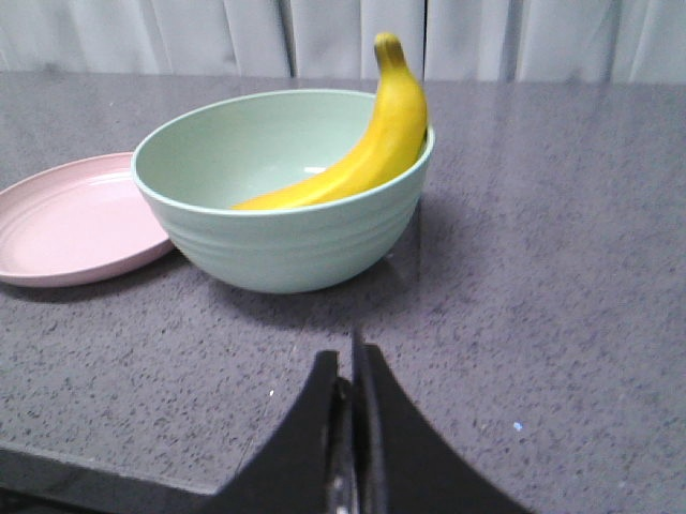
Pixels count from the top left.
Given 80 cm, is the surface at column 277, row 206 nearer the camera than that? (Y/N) Y
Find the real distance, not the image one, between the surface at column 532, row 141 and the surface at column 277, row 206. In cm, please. 33.4 cm
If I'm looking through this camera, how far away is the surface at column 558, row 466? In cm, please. 25.1 cm
